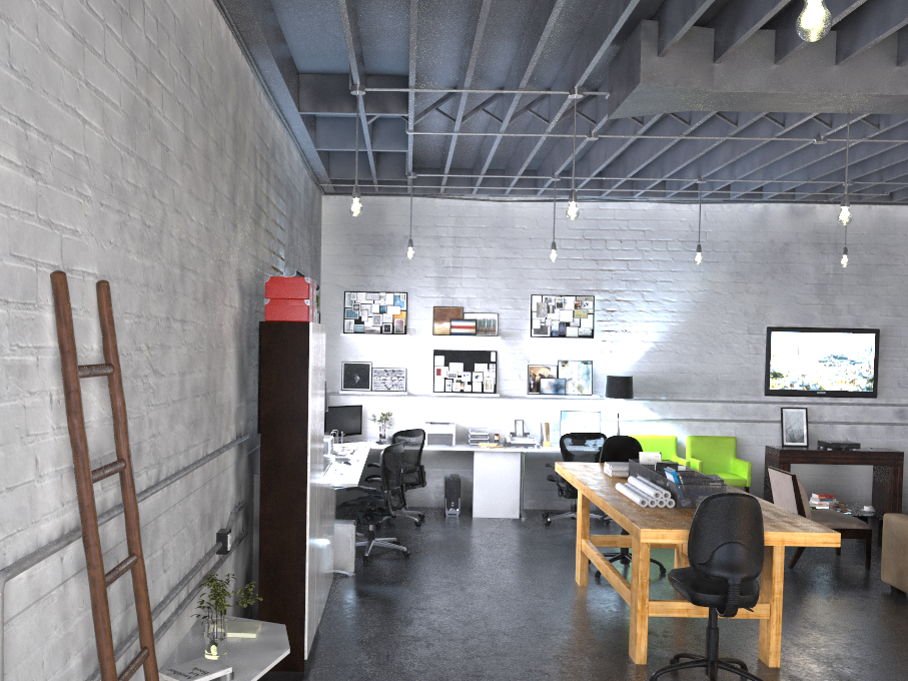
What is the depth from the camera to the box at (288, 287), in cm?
522.2
